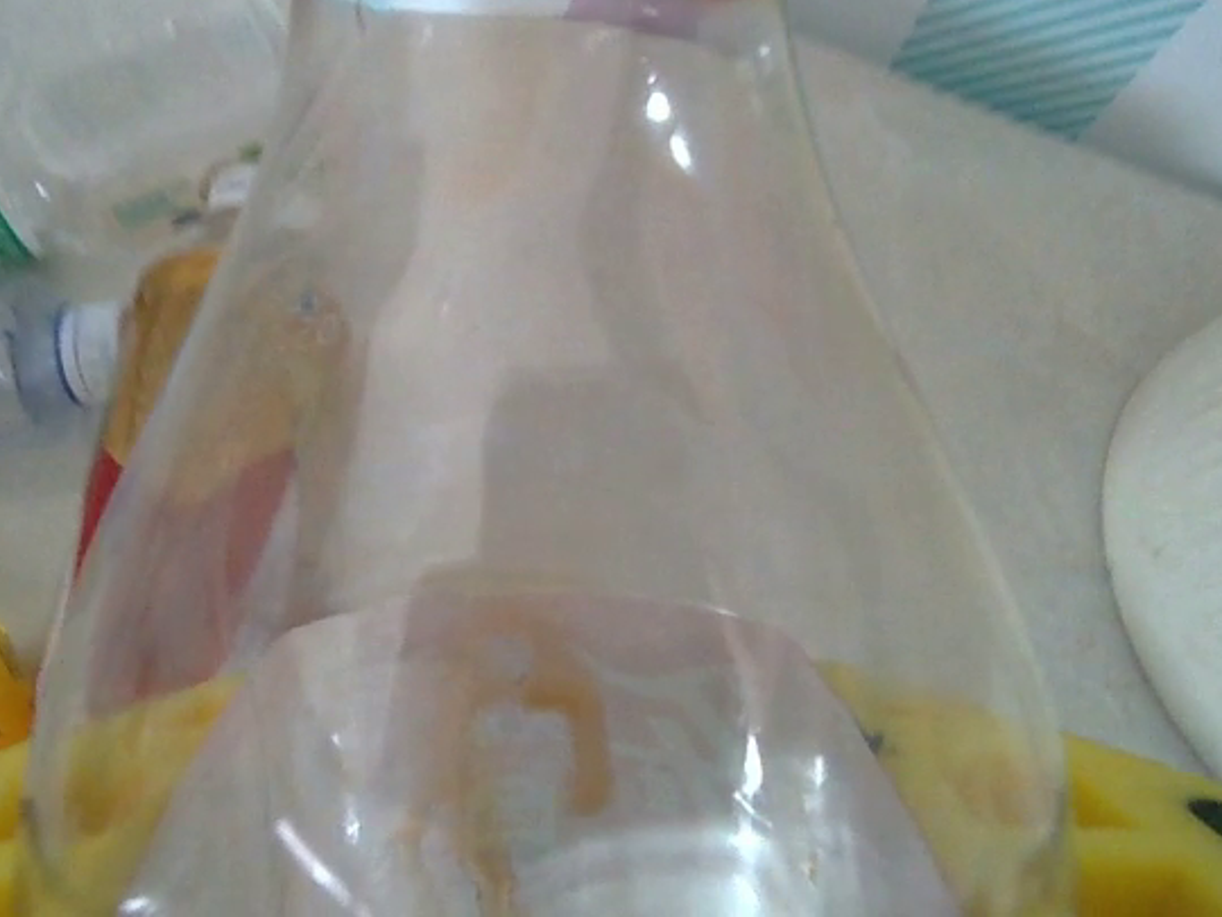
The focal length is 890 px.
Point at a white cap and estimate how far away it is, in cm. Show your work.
Location: (89, 329)
Opposite edges: (87, 304), (87, 406)
Apparent size = 406 - 304 = 102 px
True size ≈ 3.2 cm
Distance from the camera = focal length * true size / apparent size = 890 * 3.2 / 102 = 27.9 cm
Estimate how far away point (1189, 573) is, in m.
0.230
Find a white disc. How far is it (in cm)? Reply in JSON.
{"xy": [1180, 492], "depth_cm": 23.3}
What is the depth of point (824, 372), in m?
0.333
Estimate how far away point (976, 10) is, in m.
0.363
